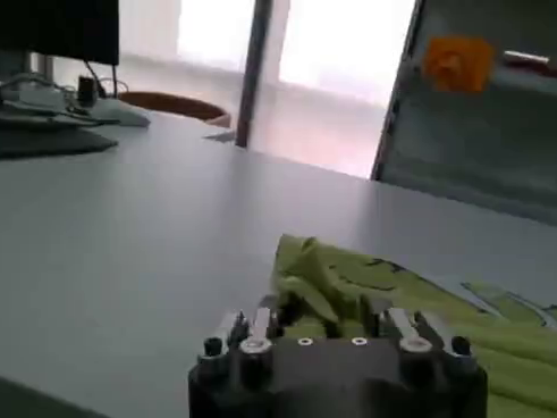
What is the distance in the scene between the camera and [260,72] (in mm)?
1822

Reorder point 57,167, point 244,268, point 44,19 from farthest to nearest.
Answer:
point 44,19
point 57,167
point 244,268

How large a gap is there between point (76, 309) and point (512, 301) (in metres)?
0.30

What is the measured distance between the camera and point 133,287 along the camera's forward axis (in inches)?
8.76

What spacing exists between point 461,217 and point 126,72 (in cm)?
199.3

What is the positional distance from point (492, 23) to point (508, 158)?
503 mm

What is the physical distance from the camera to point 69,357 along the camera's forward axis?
16.6cm

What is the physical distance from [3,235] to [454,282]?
1.073 ft

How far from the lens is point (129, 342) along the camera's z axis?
180mm

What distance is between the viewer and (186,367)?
0.17m

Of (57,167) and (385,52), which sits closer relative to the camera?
(57,167)

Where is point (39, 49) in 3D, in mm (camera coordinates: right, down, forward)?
(-512, -342, 836)

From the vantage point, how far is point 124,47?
200.2cm

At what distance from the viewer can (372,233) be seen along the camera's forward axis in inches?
15.02

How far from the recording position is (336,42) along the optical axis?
1681 millimetres

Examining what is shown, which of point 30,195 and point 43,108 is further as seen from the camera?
point 43,108

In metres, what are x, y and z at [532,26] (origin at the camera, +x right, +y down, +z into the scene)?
(0.921, -0.661, 1.297)
